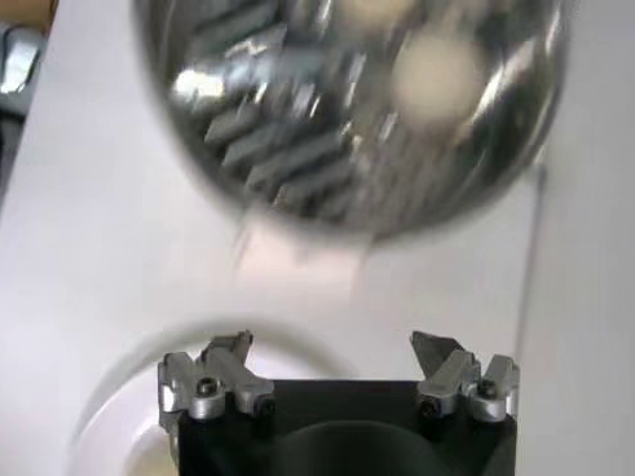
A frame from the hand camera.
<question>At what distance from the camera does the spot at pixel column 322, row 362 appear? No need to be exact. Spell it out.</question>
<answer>Forty-eight centimetres.</answer>
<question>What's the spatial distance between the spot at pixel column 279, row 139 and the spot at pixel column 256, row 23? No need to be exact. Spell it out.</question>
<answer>Ten centimetres.</answer>
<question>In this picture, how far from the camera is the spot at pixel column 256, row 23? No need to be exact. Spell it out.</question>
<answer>Thirty-four centimetres.</answer>
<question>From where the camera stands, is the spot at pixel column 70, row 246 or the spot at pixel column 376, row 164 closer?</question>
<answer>The spot at pixel column 376, row 164.</answer>
